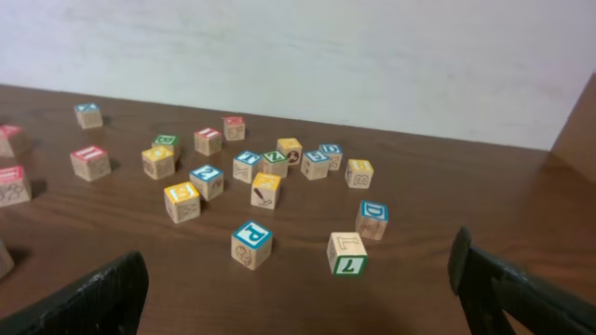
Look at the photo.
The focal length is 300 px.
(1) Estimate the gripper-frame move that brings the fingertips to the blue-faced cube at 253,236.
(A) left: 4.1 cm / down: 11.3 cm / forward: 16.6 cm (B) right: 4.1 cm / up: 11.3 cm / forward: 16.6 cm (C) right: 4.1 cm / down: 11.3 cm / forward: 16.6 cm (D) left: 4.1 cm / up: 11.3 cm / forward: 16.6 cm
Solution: (A)
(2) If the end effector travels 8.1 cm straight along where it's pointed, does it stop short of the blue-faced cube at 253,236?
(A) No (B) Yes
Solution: (B)
